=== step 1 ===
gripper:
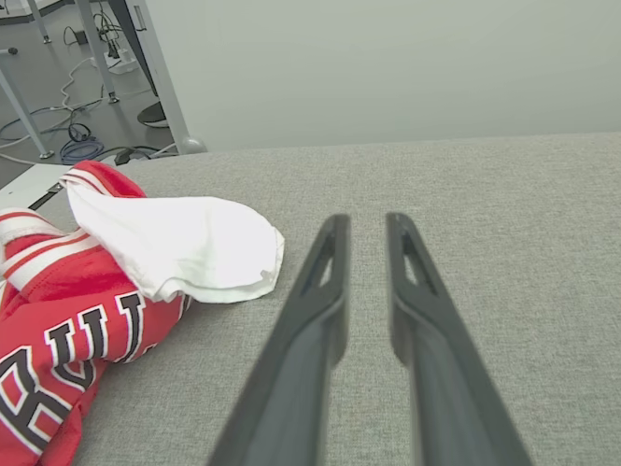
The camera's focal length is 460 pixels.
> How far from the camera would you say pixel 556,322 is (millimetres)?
about 253 mm
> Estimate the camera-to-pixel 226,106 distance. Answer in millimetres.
about 710 mm
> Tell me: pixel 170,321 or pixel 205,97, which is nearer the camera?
pixel 170,321
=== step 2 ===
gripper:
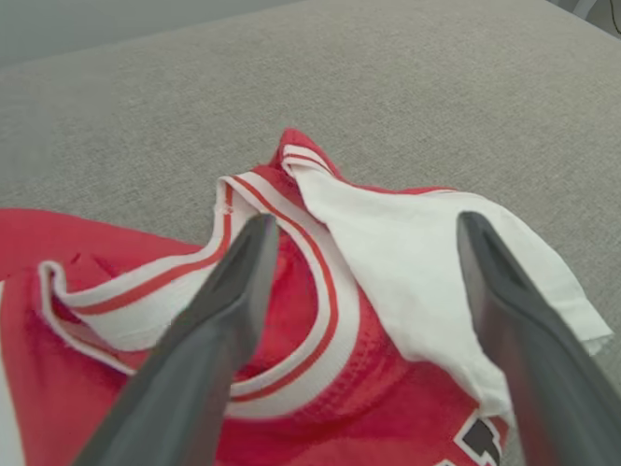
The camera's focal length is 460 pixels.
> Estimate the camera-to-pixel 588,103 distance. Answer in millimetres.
about 344 mm
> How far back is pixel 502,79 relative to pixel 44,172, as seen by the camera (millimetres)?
about 115 mm
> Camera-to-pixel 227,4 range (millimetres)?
about 580 mm
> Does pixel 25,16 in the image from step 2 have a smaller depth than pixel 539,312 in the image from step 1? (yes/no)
no
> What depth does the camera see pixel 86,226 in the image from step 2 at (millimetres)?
about 198 mm
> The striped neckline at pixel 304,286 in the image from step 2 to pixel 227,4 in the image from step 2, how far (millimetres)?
about 530 mm
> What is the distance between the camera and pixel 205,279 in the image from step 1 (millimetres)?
about 280 mm
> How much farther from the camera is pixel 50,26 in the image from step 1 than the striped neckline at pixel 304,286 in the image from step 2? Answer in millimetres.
2399 mm
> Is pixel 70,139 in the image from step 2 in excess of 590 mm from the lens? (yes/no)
no
